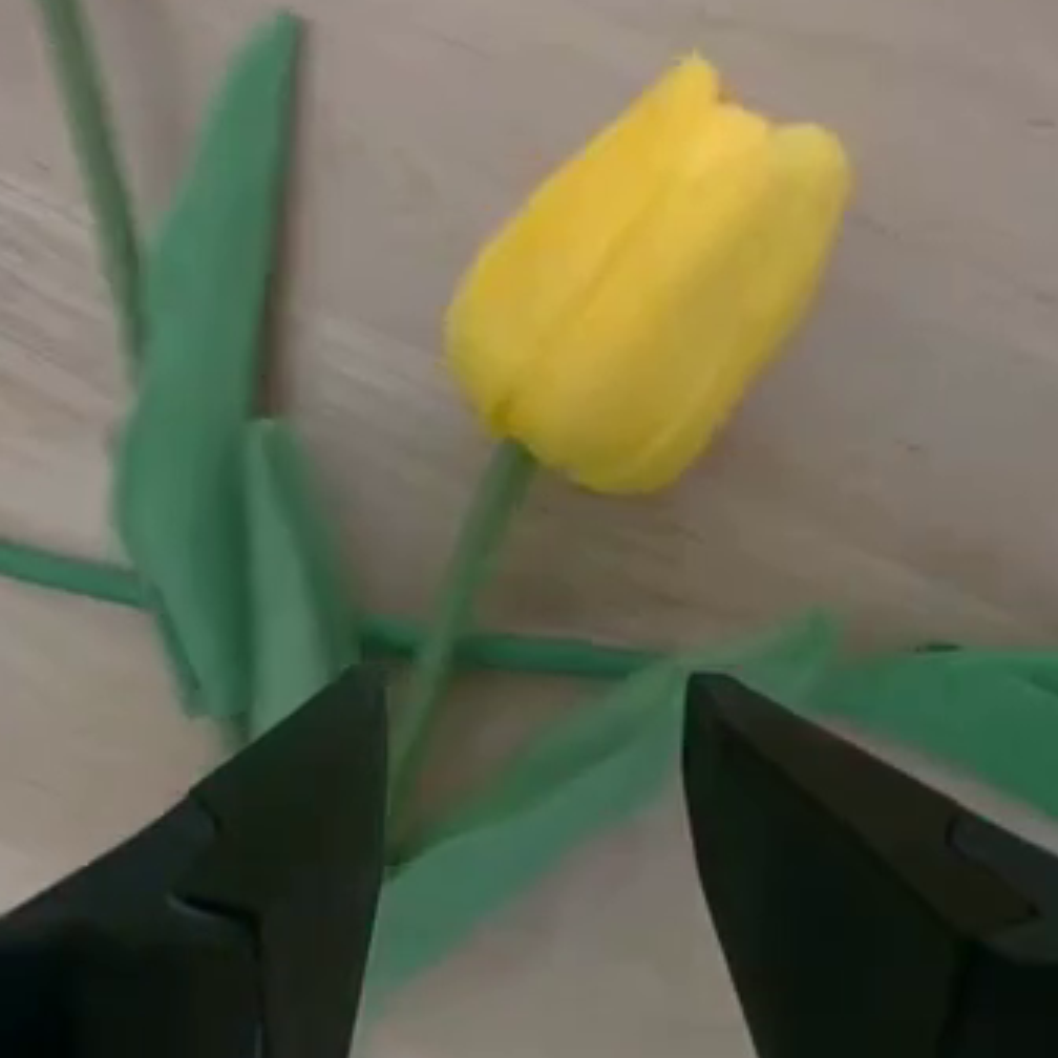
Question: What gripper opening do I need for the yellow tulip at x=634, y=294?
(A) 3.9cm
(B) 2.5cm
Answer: A

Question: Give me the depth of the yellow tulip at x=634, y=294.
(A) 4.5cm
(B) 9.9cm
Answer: B

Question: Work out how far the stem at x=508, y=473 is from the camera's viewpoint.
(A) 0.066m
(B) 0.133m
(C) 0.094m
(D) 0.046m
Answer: B

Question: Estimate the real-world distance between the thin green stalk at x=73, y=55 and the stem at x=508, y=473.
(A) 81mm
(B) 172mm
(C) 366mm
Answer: A

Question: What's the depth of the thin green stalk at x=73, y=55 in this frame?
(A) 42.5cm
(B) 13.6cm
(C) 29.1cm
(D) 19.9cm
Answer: B

